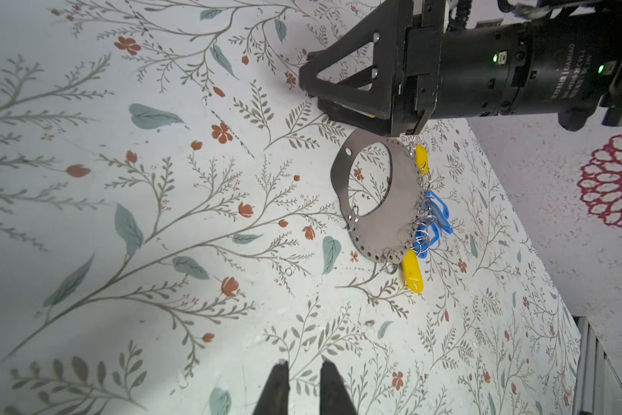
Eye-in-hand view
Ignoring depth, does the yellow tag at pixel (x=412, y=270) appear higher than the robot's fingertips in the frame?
Yes.
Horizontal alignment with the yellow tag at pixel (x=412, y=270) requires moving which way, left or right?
Right.
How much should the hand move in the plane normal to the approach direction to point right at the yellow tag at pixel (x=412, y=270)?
Right 112mm, down 65mm.
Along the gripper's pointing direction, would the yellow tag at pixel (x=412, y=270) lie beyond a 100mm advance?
yes
